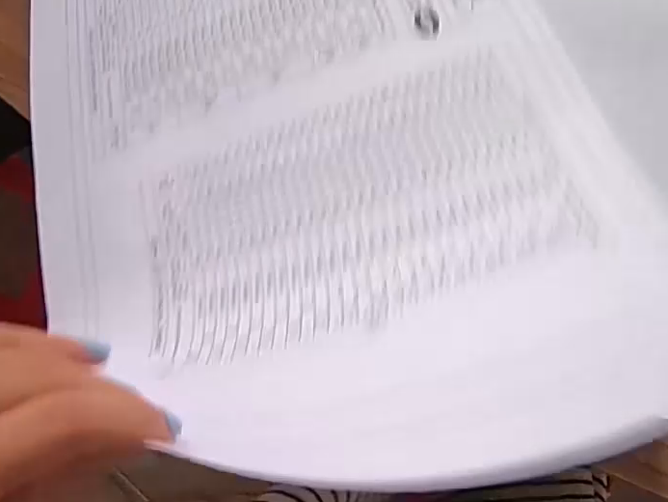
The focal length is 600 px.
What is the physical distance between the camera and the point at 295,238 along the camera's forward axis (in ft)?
0.867

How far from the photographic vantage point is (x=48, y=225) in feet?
1.035

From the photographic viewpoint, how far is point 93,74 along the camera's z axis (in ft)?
1.090

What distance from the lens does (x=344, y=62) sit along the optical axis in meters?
0.287

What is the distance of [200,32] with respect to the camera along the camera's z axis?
12.49 inches
